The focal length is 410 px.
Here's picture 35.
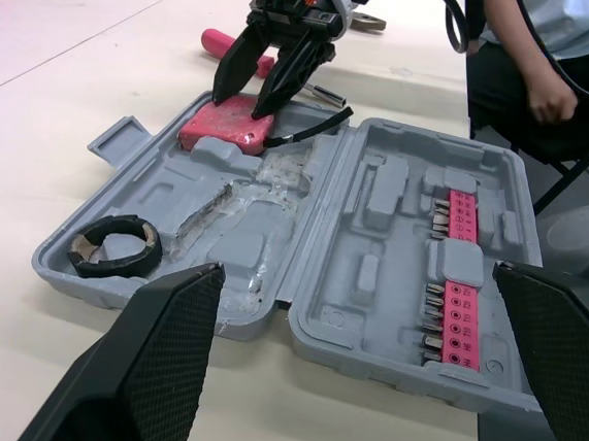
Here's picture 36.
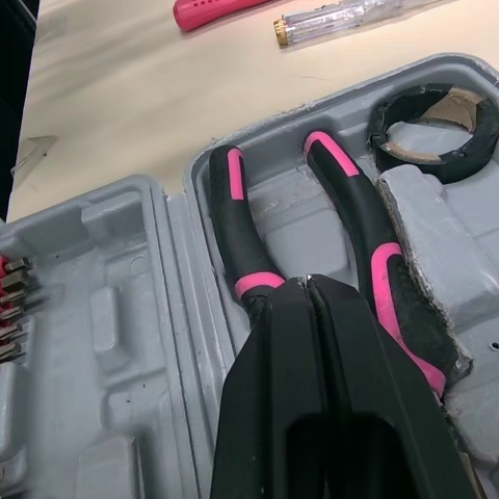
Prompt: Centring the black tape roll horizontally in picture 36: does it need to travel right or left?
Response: Left.

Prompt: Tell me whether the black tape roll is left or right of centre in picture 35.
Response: Left.

